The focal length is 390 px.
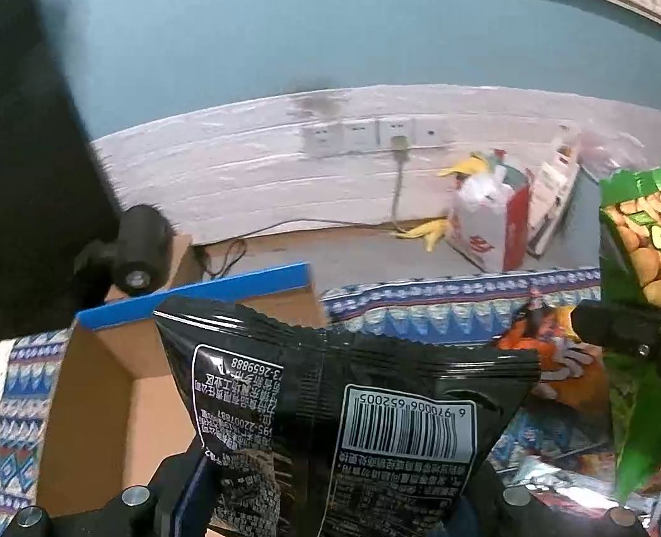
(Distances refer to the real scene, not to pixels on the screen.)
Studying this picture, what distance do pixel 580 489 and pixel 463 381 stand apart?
264mm

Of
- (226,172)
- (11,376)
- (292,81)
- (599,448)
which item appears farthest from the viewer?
(226,172)

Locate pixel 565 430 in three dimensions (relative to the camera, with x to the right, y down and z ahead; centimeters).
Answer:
(22.5, 14.5, 29.4)

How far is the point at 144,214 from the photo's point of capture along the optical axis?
0.879 metres

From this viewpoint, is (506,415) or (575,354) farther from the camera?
(575,354)

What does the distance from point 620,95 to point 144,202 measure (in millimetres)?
1310

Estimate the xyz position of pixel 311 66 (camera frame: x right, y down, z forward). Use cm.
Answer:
(-3.8, -43.0, 74.1)

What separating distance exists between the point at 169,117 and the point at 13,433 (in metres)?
0.703

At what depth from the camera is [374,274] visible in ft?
3.160

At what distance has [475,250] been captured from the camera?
34.25 inches

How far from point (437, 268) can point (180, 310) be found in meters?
0.927

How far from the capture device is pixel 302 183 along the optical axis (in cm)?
94.2

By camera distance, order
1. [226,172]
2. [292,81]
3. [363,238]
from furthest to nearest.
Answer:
[363,238], [226,172], [292,81]

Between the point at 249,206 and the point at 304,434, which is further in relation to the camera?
the point at 249,206

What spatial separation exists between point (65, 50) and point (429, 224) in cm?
101.4

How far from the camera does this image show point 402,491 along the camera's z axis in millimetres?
76

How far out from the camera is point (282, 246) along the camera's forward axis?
41.18 inches

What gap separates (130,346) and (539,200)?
952mm

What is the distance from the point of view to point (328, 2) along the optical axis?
0.642 metres

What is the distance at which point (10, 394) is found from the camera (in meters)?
0.353

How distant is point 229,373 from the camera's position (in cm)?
7.8

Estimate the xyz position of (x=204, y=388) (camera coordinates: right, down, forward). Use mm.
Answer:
(-28, 26, 80)
